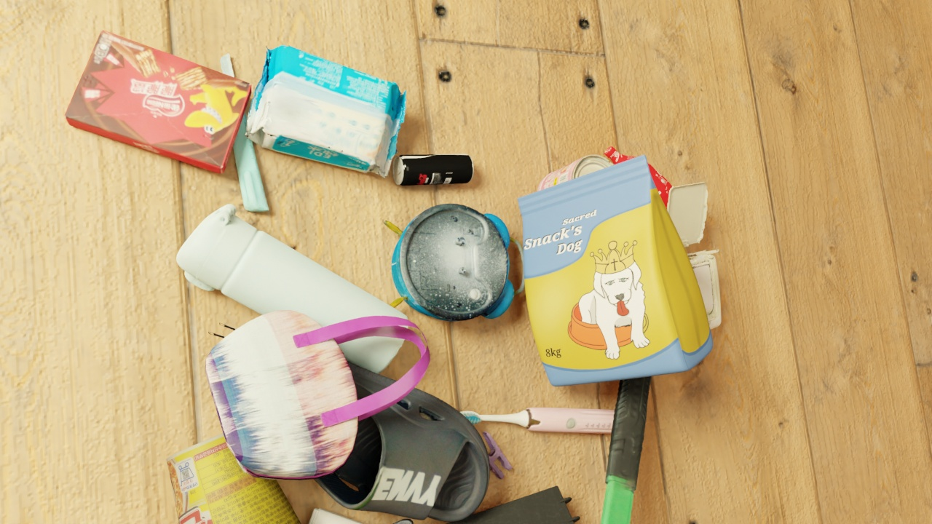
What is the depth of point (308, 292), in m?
0.574
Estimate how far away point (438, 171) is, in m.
0.684
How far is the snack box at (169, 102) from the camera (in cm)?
59.8
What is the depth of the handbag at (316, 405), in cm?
53.6
